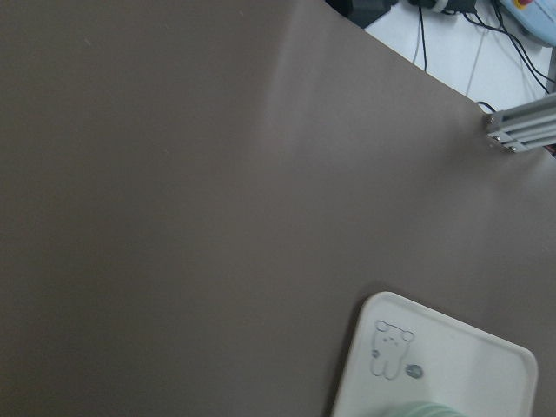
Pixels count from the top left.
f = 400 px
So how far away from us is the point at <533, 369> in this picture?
roughly 0.578 m
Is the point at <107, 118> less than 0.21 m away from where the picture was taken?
no
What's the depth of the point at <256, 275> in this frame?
roughly 0.435 m
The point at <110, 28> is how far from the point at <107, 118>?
roughly 0.089 m
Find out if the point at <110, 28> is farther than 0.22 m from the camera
yes
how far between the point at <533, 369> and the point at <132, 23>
roughly 0.681 m
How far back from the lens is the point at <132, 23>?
roughly 0.398 m
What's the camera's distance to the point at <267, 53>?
roughly 0.451 m
